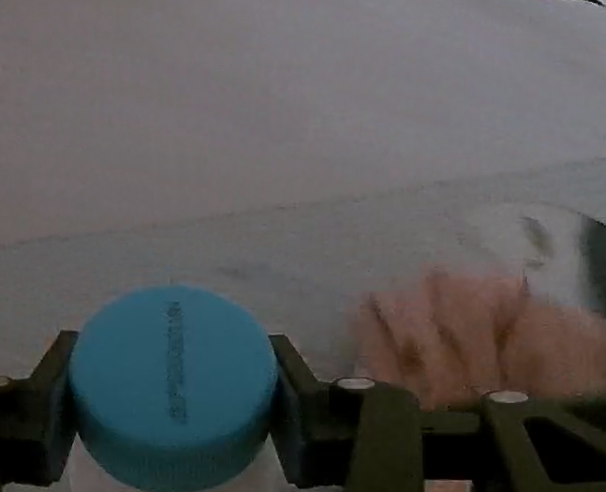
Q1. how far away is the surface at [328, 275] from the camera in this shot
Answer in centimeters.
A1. 38.9 centimeters

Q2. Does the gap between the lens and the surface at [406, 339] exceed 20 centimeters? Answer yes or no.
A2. yes

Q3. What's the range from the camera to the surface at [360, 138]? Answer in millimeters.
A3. 490 millimeters

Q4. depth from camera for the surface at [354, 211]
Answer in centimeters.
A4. 43.2 centimeters

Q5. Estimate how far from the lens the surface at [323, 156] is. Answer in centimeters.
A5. 46.5 centimeters

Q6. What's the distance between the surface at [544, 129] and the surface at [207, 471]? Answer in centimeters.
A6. 50.0 centimeters

